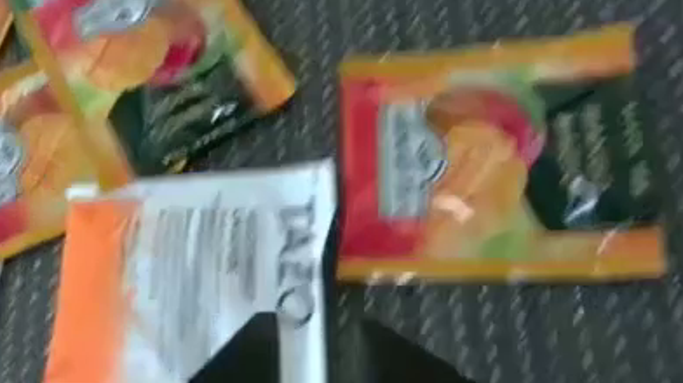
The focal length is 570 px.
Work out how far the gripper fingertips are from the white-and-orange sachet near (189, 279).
It's 5.6 cm.
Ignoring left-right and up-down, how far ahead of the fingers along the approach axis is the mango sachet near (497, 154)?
Still 5.2 cm.
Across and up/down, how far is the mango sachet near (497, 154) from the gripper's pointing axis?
Move the gripper 4.9 cm right and 2.6 cm up.
